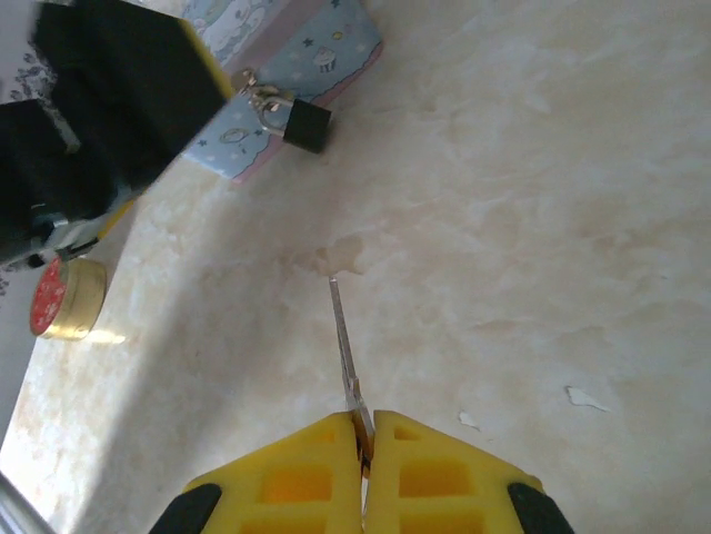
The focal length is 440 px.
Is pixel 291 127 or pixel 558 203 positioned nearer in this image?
pixel 558 203

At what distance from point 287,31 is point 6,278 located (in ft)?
1.91

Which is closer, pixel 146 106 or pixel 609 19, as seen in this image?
pixel 146 106

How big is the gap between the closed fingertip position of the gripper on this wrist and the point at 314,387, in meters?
0.18

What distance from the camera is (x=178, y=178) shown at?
0.45 m

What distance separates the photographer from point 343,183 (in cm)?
30.3

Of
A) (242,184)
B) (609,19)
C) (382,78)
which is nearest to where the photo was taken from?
(609,19)

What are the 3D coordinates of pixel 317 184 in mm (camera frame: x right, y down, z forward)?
(-28, -64, 319)

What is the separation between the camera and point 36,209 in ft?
0.53

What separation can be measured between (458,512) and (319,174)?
285 mm

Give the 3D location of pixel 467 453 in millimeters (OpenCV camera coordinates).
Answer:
(19, 30, 73)

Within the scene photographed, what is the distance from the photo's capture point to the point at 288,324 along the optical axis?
11.81 inches

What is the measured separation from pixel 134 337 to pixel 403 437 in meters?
0.41

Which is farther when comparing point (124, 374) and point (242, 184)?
point (124, 374)

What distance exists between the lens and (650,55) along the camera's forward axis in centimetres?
20.1

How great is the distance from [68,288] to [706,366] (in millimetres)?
530

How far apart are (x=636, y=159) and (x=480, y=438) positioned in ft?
0.47

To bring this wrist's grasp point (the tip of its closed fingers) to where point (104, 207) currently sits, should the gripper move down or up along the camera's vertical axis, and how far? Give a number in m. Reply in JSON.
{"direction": "up", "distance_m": 0.058}

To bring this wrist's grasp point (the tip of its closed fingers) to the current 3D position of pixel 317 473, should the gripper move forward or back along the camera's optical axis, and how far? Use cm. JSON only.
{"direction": "back", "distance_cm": 2.2}

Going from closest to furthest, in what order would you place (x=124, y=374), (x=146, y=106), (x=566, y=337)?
1. (x=146, y=106)
2. (x=566, y=337)
3. (x=124, y=374)

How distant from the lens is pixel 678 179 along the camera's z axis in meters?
0.18

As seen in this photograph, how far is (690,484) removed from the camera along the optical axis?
0.508 feet

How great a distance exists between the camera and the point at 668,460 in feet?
0.53

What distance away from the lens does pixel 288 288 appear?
0.31 metres

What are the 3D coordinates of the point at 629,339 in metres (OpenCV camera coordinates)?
(0.112, 0.028, 0.177)

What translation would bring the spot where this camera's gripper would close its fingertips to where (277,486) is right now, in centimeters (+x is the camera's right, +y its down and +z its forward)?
(-1.4, 0.0, -2.1)

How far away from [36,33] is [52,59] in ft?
0.03
